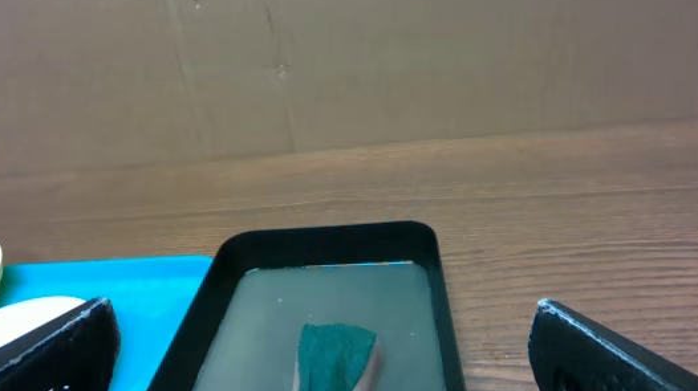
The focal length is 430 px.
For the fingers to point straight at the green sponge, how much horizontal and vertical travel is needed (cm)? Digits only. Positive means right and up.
(1.0, -15.4)
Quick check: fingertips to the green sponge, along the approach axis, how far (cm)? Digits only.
12.1
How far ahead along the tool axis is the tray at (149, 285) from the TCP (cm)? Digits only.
25.4
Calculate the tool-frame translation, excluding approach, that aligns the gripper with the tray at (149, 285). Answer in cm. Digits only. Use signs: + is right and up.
(-16.7, -20.7)
